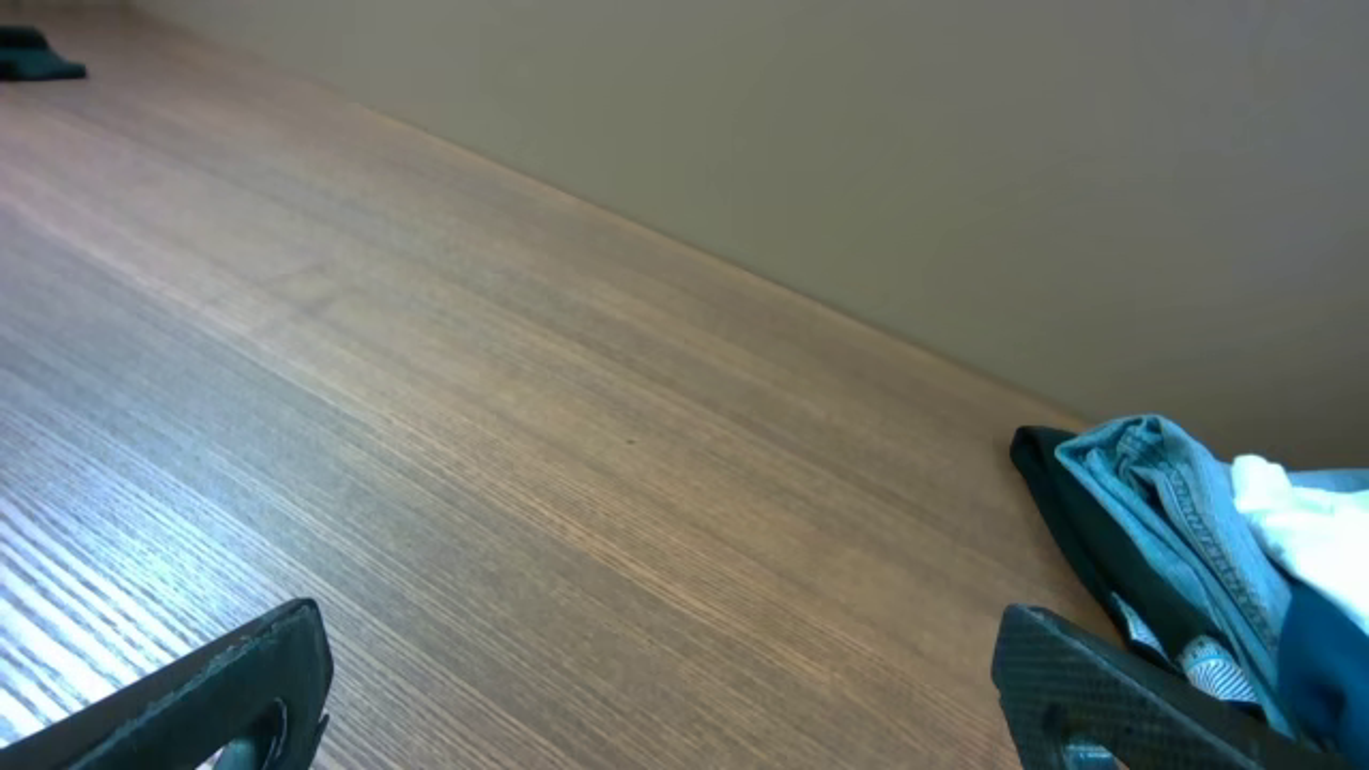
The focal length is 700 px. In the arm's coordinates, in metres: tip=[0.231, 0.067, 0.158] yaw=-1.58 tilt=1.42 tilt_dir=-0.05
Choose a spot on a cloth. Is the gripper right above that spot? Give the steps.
Cloth: at (1310, 522)
Where the gripper would land: below the image
Gap right in the image: about 0.378 m
Gap up in the image: about 0.213 m
Image right, in the arm's axes = (cos(yaw), sin(yaw)) = (cos(-1.58), sin(-1.58)) = (-0.009, -1.000)
Image up, in the arm's axes = (-sin(yaw), cos(yaw)) = (1.000, -0.009)
Move = gap right * image right + gap up * image up = 0.378 * (-0.009, -1.000) + 0.213 * (1.000, -0.009) = (0.210, -0.380) m
New position = tip + move = (0.231, 0.067) + (0.210, -0.380) = (0.441, -0.313) m
Distance to move = sqrt(0.210^2 + (-0.380)^2) = 0.434 m
Lined up (within 0.02 m)? 0.434 >= 0.02, so no
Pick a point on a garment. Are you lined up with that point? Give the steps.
Garment: at (1147, 471)
Where the gripper would land: below the image
Gap right in the image: about 0.315 m
Gap up in the image: about 0.254 m
Image right, in the arm's axes = (cos(yaw), sin(yaw)) = (cos(-1.58), sin(-1.58)) = (-0.009, -1.000)
Image up, in the arm's axes = (-sin(yaw), cos(yaw)) = (1.000, -0.009)
Move = gap right * image right + gap up * image up = 0.315 * (-0.009, -1.000) + 0.254 * (1.000, -0.009) = (0.251, -0.317) m
New position = tip + move = (0.231, 0.067) + (0.251, -0.317) = (0.482, -0.250) m
Distance to move = sqrt(0.251^2 + (-0.317)^2) = 0.404 m
Lined up (within 0.02 m)? 0.404 >= 0.02, so no
